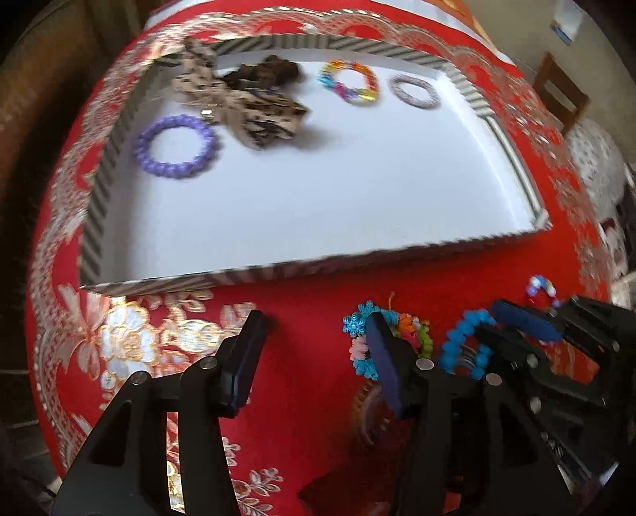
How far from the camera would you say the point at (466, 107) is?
7.5 inches

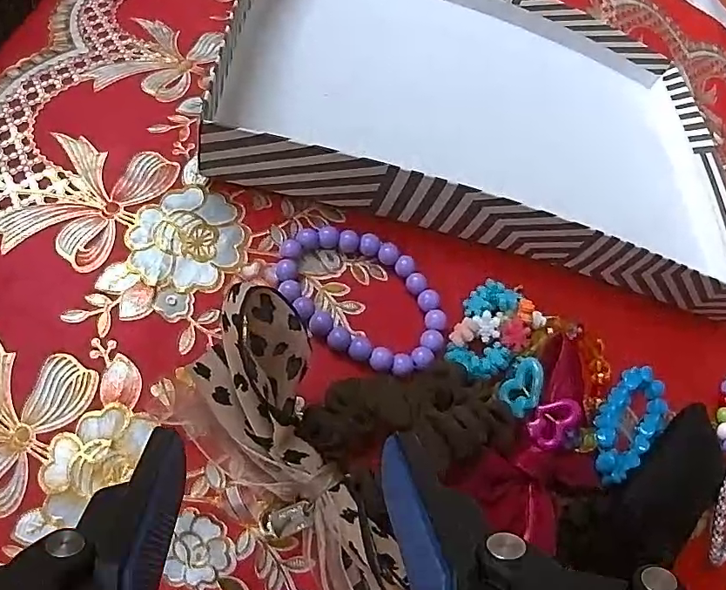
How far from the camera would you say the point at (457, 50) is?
12.9 inches

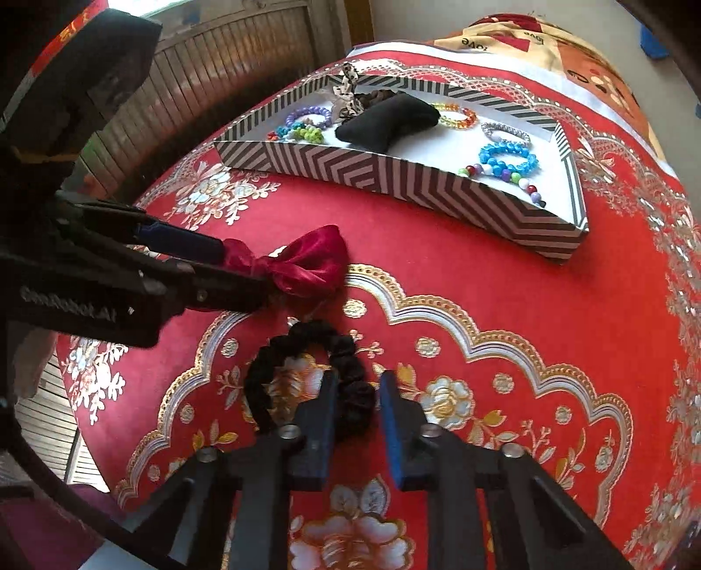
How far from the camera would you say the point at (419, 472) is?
2.6 inches

